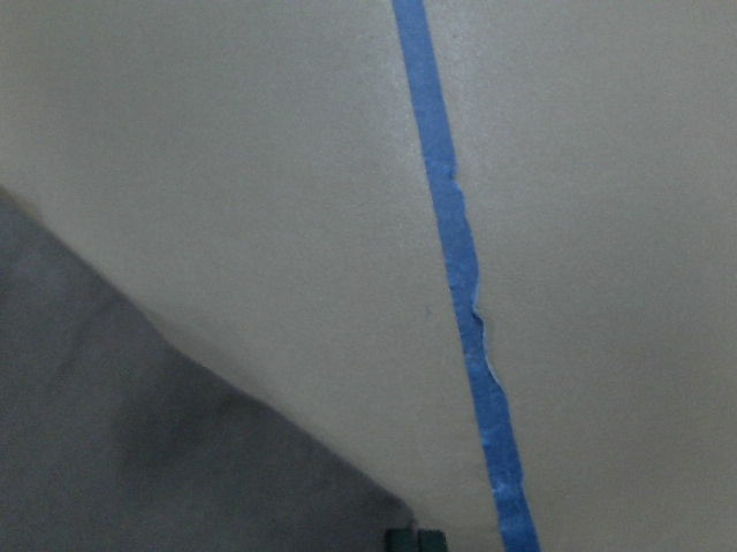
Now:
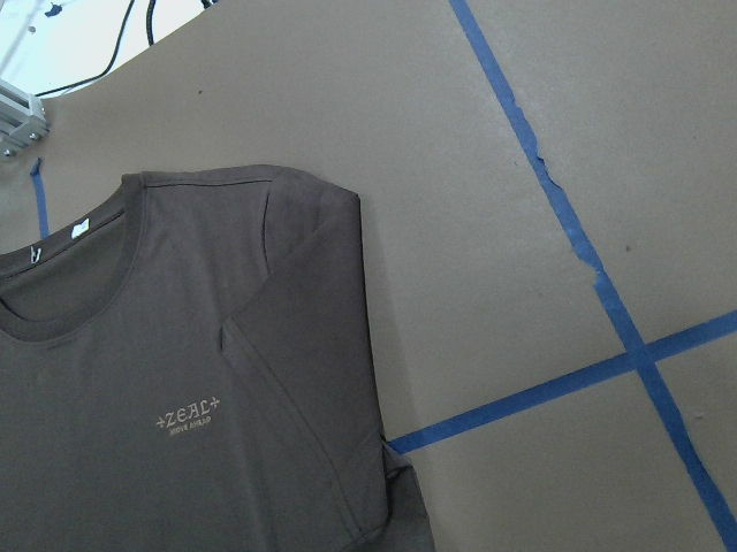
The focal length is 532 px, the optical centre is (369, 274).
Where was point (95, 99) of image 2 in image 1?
out of view
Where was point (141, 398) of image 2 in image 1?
out of view
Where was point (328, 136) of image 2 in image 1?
[71, 121]
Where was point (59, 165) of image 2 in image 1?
out of view
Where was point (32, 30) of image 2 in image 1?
out of view
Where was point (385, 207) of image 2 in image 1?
[152, 316]
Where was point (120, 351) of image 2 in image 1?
out of view
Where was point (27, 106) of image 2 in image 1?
out of view
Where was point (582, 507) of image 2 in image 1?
out of view
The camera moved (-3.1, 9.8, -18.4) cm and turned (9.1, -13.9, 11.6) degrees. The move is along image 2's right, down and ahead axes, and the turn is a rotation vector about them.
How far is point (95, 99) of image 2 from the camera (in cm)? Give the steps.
Same point in image 1: out of view, so can't triangulate
Estimated depth ≈ 49.4 cm
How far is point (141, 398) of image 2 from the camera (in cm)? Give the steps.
Same point in image 1: out of view, so can't triangulate
Estimated depth ≈ 39.6 cm
